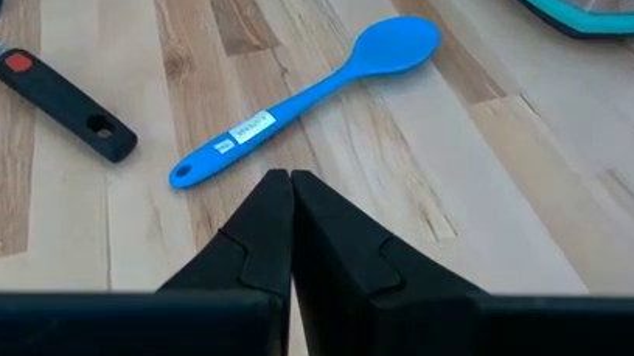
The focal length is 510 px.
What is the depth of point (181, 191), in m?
0.28
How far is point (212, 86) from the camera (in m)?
0.33
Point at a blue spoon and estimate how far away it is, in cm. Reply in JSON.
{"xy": [395, 45], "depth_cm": 33.0}
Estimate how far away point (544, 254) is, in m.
0.24
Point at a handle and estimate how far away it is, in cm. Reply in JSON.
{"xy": [22, 70], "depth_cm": 32.3}
